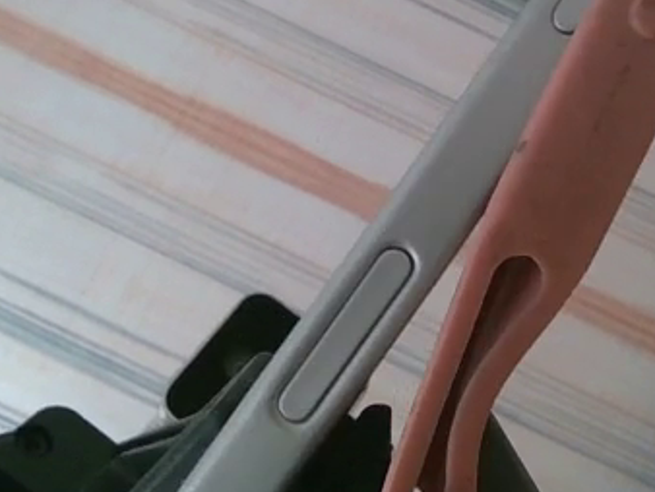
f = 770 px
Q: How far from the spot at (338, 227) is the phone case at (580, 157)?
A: About 62.3 centimetres
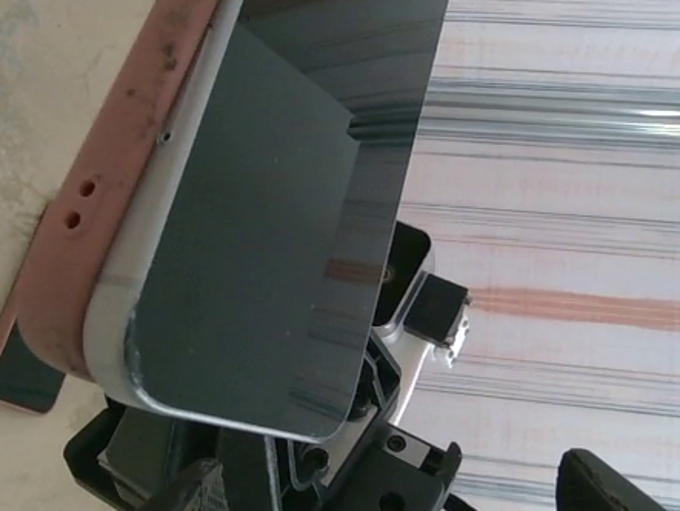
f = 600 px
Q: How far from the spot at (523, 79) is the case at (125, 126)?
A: About 72.9 centimetres
